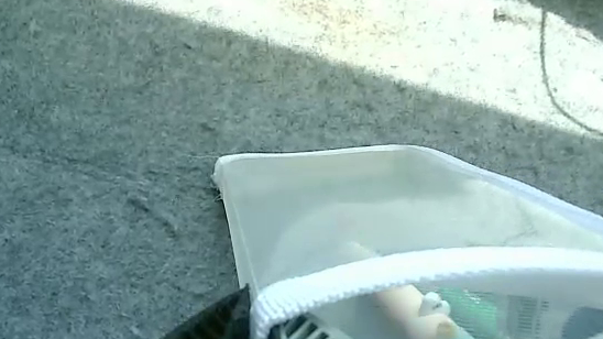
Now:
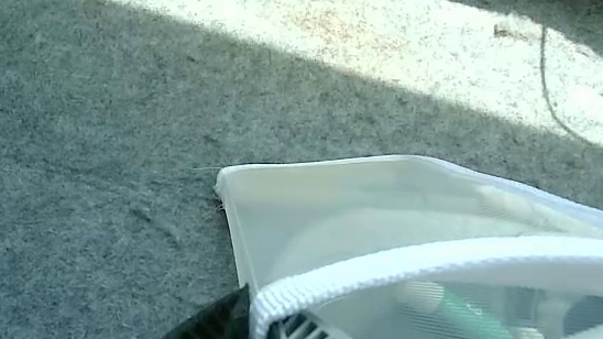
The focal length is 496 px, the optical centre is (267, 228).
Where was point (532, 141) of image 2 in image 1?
[531, 127]
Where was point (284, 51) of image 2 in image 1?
[281, 37]
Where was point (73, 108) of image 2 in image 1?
[69, 97]
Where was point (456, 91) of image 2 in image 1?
[454, 78]
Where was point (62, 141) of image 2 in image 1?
[58, 131]
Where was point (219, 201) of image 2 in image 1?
[217, 191]
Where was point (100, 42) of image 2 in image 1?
[95, 30]
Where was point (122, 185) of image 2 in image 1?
[120, 175]
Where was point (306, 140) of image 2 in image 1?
[304, 128]
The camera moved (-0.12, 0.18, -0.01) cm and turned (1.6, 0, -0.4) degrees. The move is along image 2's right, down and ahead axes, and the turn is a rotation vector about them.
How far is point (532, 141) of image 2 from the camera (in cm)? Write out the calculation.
Same point in image 1: (531, 127)
Lens distortion: small
Without the rotation = (531, 127) rotated by (-1.6, 0, 0.4) degrees = (530, 143)
Shift in x = 530 - 532 = -2 px, too small to triangulate
Estimated depth ≈ 31.9 cm
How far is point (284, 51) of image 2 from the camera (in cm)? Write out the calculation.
Same point in image 1: (281, 37)
Lens distortion: small
Without the rotation = (281, 37) rotated by (-1.6, 0, 0.4) degrees = (282, 53)
Shift in x = 282 - 284 = -2 px, too small to triangulate
Estimated depth ≈ 32.2 cm
